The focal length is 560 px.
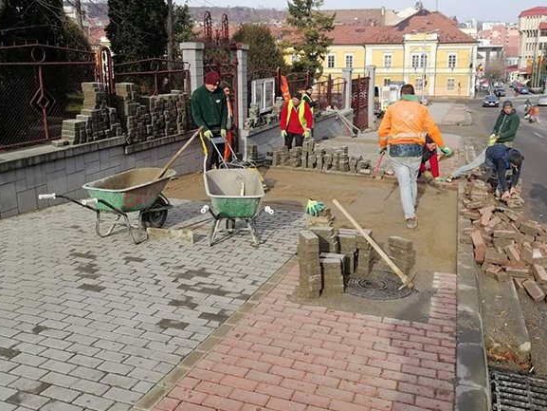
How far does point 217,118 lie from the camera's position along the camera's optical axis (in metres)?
9.46

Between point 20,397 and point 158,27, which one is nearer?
point 20,397

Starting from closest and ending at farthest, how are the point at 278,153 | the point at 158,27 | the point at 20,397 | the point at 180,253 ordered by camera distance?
the point at 20,397 → the point at 180,253 → the point at 278,153 → the point at 158,27

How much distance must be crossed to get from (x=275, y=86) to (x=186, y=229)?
35.9 ft

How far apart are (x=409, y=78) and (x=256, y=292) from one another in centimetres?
7338

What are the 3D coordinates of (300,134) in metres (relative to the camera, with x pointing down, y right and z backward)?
(-1.70, 0.64, -13.29)

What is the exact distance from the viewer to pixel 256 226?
787 cm

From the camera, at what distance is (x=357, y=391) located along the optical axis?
3.81 meters

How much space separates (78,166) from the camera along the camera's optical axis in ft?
30.9

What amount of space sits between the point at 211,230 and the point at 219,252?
1.21 feet

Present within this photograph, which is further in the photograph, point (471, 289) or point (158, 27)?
point (158, 27)

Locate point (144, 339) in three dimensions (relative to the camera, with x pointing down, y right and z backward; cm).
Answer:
(110, -106, -461)

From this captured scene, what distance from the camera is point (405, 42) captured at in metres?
72.1

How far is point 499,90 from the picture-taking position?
255 ft

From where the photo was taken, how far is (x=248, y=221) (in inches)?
272

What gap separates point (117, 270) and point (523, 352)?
13.7ft

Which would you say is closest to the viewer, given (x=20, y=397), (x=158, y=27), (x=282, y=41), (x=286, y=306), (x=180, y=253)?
(x=20, y=397)

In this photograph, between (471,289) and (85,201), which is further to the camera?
(85,201)

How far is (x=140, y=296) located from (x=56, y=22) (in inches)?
493

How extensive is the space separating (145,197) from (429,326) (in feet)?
12.7

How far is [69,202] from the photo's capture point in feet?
31.0

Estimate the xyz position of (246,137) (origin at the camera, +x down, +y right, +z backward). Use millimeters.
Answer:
(-1749, -701, -14268)

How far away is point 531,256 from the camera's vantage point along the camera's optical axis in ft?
21.9
